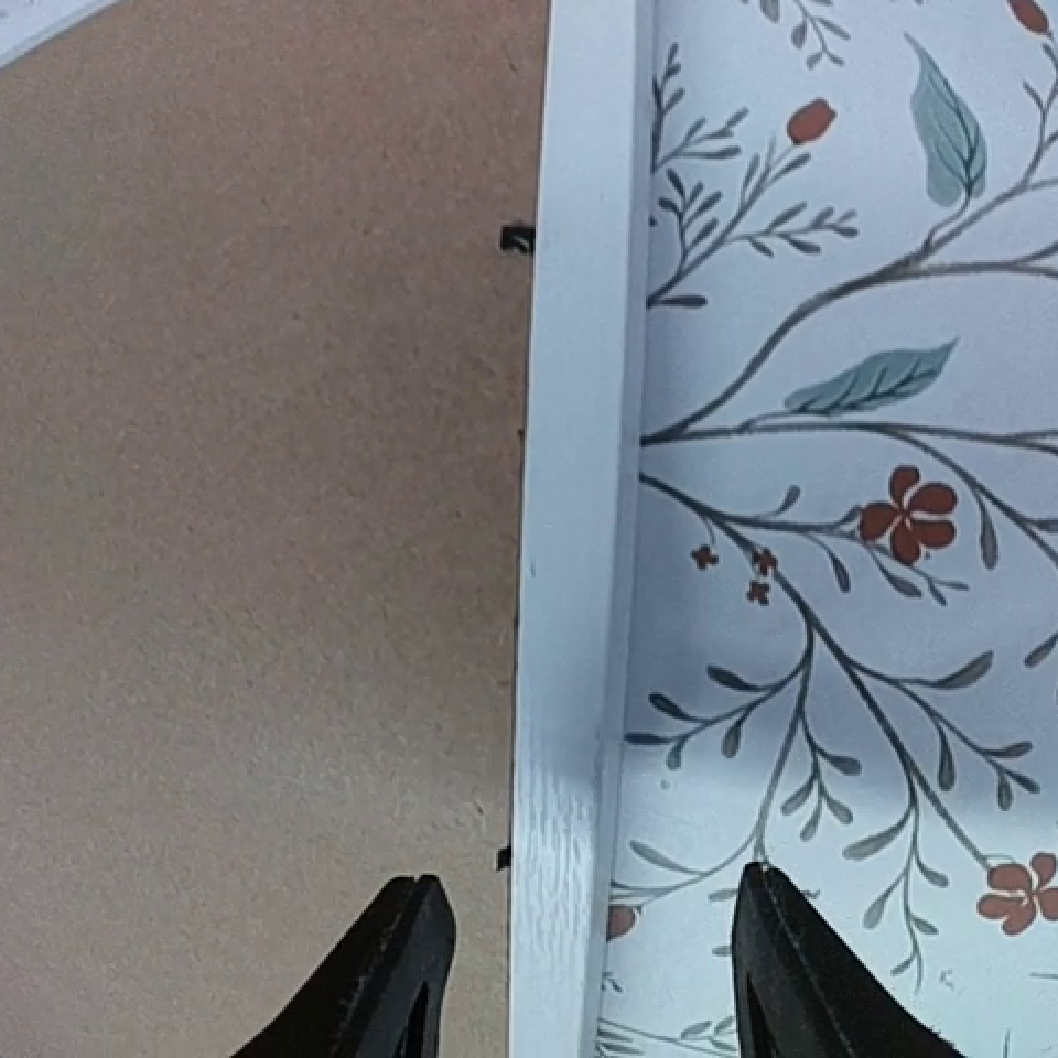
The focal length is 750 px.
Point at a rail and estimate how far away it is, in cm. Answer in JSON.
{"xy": [583, 441], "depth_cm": 11.3}
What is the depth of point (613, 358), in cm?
11.1
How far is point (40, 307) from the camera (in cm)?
15.3
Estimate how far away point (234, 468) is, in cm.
13.7
